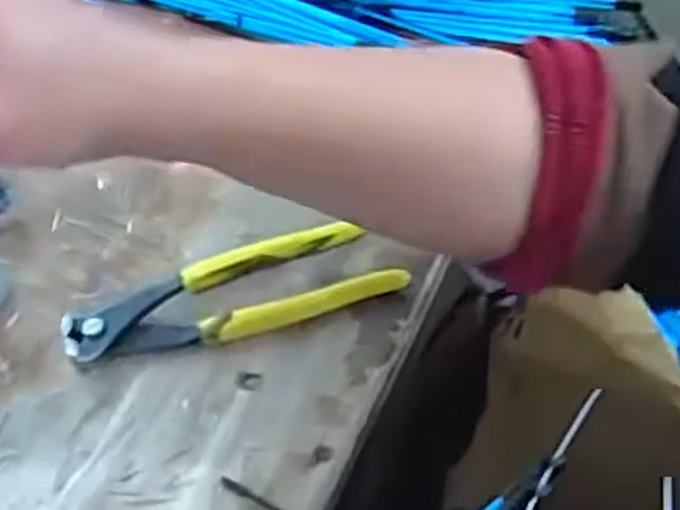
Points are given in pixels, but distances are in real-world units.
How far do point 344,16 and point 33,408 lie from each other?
0.329 m

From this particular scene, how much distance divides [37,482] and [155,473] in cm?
5.0

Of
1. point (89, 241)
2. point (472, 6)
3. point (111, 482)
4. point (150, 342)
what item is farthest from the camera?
point (472, 6)

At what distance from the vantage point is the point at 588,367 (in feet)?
2.087

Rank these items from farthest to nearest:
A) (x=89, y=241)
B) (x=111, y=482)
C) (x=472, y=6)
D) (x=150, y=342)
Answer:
(x=472, y=6)
(x=89, y=241)
(x=150, y=342)
(x=111, y=482)

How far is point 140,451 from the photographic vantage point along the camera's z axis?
0.389 m

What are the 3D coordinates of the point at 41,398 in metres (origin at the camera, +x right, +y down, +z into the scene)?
(-0.136, 0.065, 0.403)

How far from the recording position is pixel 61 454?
387 millimetres

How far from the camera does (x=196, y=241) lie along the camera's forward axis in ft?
1.576

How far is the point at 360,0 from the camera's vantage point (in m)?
0.581

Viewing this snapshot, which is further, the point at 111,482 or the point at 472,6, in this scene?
the point at 472,6

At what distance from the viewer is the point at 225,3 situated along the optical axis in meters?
0.602

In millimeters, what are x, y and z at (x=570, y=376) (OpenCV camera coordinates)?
(171, 89, 650)

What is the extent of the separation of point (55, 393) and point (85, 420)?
2.0 cm

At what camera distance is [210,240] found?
48.5 cm

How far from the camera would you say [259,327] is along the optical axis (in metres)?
0.422

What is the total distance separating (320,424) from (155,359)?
86mm

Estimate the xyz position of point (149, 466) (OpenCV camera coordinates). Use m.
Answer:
(-0.082, 0.091, 0.384)

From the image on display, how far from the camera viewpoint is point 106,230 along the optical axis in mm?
473

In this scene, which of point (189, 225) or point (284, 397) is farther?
point (189, 225)

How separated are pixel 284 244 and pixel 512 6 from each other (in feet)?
0.842

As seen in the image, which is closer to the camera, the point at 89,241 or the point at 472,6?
the point at 89,241

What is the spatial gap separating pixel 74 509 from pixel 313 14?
35.8 centimetres
